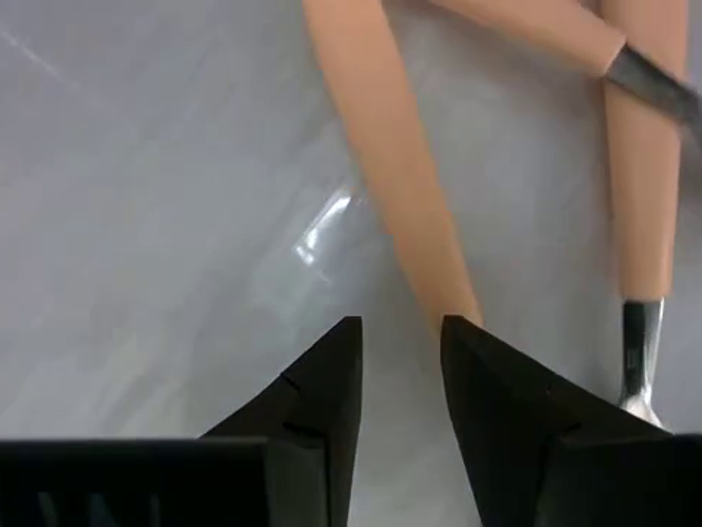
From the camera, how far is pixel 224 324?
14.0 centimetres

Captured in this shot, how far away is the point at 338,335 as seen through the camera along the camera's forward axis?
93mm

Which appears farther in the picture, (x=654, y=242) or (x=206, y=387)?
(x=206, y=387)

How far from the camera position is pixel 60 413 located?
0.469ft

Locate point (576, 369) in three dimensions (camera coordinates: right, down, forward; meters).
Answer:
(0.062, 0.029, 0.128)

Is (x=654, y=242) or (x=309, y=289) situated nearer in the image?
(x=654, y=242)

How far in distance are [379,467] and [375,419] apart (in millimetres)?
14

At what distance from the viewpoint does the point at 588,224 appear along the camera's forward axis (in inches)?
4.94

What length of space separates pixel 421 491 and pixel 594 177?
0.325 ft

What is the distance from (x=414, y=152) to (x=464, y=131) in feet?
0.06

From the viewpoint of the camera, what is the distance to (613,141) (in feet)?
0.38

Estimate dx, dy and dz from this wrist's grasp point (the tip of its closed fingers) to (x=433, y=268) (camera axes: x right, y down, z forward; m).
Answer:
(0.007, -0.017, 0.012)

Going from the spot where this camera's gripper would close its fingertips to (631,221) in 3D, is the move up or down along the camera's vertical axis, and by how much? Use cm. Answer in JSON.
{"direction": "up", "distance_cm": 2.8}

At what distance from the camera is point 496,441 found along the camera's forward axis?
0.253ft

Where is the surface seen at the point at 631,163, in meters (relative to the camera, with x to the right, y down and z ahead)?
(0.069, -0.025, 0.114)

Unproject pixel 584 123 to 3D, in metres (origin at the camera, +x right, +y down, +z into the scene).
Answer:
(0.062, -0.037, 0.124)

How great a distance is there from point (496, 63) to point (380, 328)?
7.8 centimetres

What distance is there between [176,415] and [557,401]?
11.2cm

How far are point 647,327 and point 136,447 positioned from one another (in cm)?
12.3

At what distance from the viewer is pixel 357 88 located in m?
0.12

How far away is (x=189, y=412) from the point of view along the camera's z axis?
14.1 cm

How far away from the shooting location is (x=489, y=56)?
0.12 metres

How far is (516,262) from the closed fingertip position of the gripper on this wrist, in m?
0.04

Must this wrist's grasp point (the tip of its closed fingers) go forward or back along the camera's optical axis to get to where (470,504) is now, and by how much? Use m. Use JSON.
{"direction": "forward", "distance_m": 0.025}
